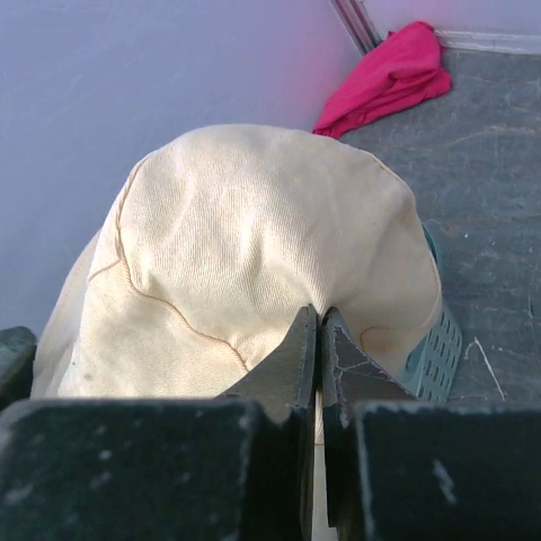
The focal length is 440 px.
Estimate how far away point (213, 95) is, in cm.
61.4
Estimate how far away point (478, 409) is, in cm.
3.4
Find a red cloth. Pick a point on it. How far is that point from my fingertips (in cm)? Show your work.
Where the fingertips would meet: at (320, 321), depth ≈ 14.9 cm
Red cloth: at (401, 73), depth ≈ 60.4 cm
Forward = object depth − fingertip depth = 60.4 − 14.9 = 45.5 cm
Right of the fingertips ≈ 10.7 cm
Down from the fingertips ≈ -29.0 cm
Total distance = √(forward² + right² + down²) = √(45.5² + 10.7² + (-29.0)²) = 55.0 cm
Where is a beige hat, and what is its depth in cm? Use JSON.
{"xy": [239, 225], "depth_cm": 14.5}
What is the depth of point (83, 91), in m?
0.51
